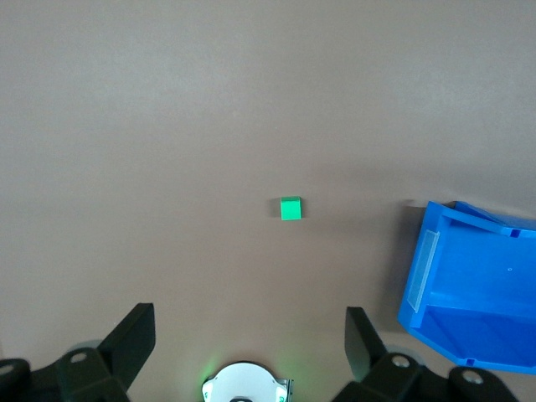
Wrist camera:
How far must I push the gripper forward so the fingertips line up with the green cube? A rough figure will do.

420 millimeters.

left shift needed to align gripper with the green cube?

Nope.

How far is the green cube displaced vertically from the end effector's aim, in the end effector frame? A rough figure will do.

Up: 25 millimeters.

